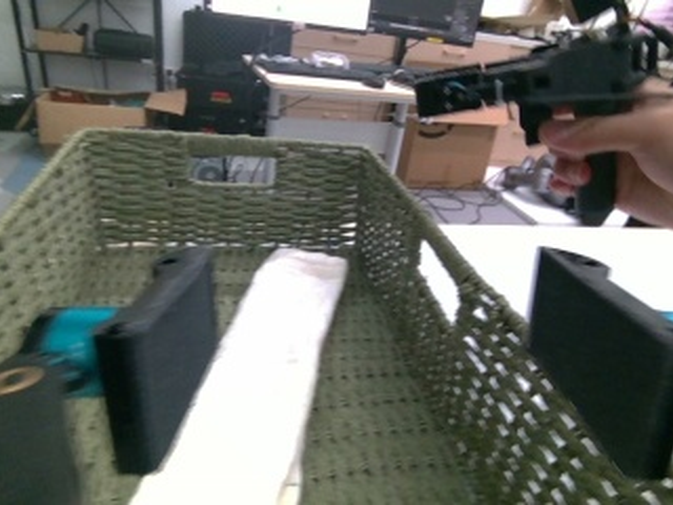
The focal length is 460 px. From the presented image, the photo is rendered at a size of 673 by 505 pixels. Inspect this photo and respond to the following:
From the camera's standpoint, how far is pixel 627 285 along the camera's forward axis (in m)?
0.53

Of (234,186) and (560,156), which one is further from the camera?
(234,186)

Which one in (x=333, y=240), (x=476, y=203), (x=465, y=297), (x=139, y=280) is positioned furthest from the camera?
(x=476, y=203)

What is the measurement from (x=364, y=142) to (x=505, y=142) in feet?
4.18

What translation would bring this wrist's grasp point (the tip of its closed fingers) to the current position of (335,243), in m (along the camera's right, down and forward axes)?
(-0.009, -0.017, 0.366)

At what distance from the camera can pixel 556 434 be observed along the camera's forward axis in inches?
7.75

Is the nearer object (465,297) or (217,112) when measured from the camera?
(465,297)

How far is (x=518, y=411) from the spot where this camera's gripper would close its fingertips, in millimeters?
149

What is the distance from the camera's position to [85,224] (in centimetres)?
37.7

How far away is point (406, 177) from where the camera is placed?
2609 mm

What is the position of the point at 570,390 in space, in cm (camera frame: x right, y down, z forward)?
(4.5, 2.7, 8.8)

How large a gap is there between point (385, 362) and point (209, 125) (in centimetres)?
266.4

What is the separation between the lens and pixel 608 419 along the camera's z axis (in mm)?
78

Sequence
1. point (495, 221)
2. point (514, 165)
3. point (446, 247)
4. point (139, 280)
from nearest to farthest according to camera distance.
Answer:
point (446, 247) < point (139, 280) < point (495, 221) < point (514, 165)

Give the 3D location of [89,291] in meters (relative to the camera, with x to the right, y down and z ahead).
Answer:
(-0.203, 0.032, 0.371)

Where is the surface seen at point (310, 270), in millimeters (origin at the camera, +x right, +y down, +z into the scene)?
(-23, 16, 404)

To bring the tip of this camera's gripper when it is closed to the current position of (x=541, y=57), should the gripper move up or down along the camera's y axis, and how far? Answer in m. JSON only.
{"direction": "up", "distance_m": 0.119}

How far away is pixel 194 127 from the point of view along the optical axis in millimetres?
2714

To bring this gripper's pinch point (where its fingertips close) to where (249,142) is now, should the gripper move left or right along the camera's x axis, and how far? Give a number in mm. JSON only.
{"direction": "left", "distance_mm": 87}

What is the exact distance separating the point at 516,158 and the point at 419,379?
3.00 m

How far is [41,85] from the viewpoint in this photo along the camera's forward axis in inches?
107.85

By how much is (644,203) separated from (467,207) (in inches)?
91.11

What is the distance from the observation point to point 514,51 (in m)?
2.73

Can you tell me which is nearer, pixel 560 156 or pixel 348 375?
pixel 560 156

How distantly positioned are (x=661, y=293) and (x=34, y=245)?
2.019 ft

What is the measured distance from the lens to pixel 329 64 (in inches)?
68.39

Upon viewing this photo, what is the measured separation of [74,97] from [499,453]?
285.7cm
